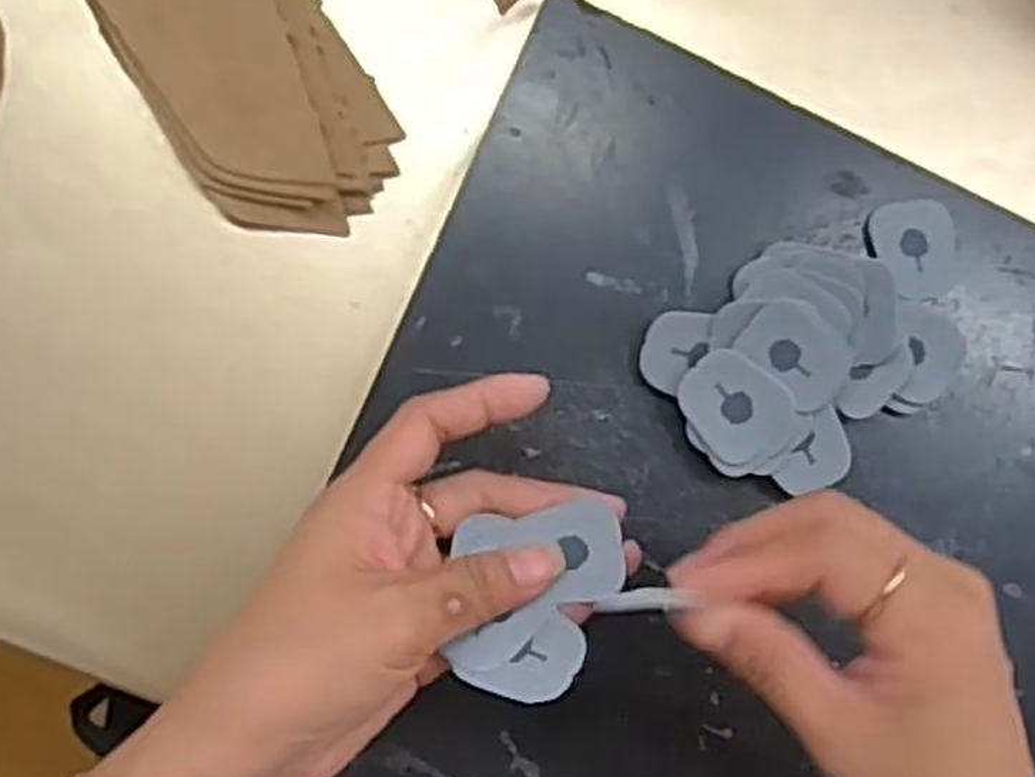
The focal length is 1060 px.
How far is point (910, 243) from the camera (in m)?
0.41
